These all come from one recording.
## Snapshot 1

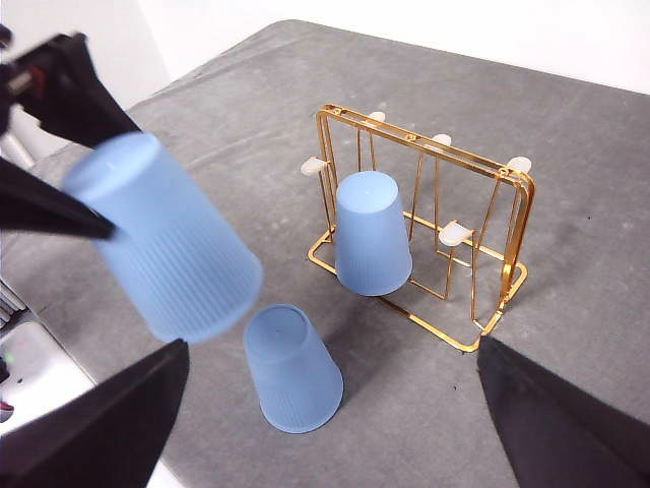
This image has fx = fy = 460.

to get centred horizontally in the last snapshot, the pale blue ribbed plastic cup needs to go right.
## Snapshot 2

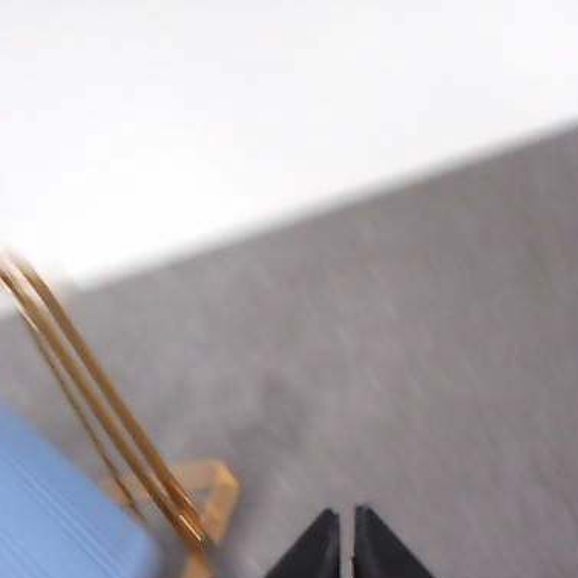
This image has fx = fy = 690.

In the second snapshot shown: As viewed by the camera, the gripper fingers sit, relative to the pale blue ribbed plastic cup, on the right.
